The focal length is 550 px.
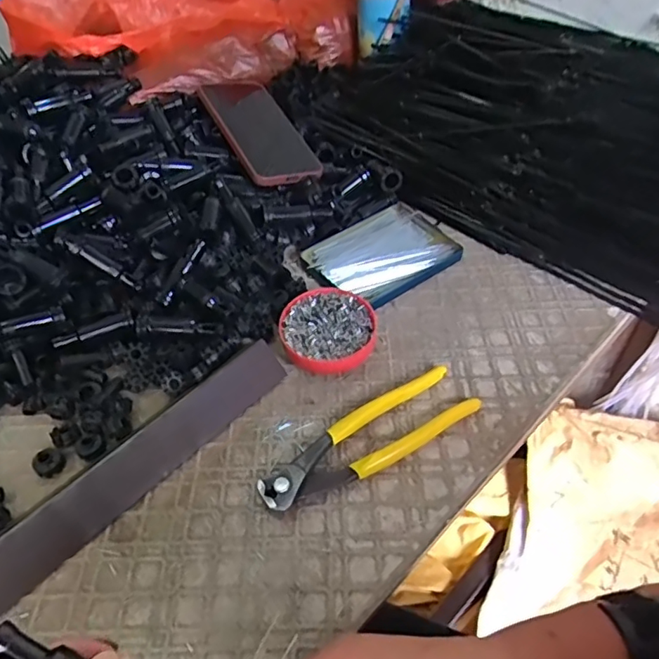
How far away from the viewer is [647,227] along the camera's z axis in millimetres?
511

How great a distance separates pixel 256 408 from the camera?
1.366 feet

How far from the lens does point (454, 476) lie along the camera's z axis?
37.2cm

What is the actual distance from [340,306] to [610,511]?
0.764 m

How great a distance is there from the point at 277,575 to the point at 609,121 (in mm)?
548

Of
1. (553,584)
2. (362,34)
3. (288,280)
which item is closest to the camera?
(288,280)

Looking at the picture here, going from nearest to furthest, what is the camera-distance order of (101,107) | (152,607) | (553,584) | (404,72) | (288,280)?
(152,607) → (288,280) → (101,107) → (404,72) → (553,584)

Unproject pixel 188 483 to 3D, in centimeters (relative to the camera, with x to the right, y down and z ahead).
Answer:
(-9.6, 10.5, 37.7)

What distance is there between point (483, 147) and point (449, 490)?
380 mm

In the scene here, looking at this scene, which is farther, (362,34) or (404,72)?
(362,34)

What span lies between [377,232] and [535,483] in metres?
0.669

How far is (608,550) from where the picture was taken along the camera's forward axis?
0.950 m

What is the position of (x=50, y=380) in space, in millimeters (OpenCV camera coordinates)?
(-221, 40, 440)

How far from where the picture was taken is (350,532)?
34.9 cm

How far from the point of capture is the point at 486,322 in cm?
47.1

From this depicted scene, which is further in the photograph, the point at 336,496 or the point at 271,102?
the point at 271,102

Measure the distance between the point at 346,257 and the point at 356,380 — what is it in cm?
14.7

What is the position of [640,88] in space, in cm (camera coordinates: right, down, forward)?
(34.9, -27.0, 62.1)

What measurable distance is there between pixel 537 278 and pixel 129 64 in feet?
1.685

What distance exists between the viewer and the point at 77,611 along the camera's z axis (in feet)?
1.063

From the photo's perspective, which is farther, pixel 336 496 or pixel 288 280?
pixel 288 280

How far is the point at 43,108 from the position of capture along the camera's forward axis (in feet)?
1.855

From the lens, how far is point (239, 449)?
0.394 metres
